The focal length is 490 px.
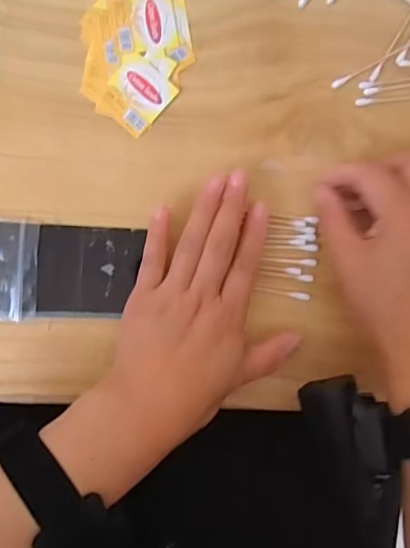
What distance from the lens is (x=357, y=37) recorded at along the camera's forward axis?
31.6 centimetres

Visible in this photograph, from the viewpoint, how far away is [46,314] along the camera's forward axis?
33.1 centimetres

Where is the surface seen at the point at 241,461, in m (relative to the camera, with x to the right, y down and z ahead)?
(0.025, 0.124, 0.342)

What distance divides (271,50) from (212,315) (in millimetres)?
179

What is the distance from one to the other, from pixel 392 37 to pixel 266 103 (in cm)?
9.8

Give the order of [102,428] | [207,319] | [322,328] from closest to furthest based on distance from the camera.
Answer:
1. [102,428]
2. [207,319]
3. [322,328]

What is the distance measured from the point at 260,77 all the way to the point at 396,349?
0.190m

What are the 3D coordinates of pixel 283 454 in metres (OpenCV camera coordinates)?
(0.052, 0.119, 0.339)

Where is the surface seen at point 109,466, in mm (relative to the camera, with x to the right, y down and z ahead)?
(-48, 97, 262)

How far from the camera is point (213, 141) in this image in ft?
1.040

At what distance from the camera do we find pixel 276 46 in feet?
1.028

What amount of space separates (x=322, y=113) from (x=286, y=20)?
0.067m

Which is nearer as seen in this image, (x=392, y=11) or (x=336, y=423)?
(x=336, y=423)

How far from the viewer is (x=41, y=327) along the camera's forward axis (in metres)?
0.331

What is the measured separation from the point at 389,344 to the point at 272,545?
0.151 m

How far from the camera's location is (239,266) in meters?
0.312

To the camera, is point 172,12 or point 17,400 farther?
point 17,400

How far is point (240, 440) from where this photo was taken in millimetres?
345

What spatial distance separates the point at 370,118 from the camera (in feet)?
1.058

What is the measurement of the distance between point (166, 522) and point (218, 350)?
121 millimetres

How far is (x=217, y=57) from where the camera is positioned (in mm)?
313

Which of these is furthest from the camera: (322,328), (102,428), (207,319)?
(322,328)
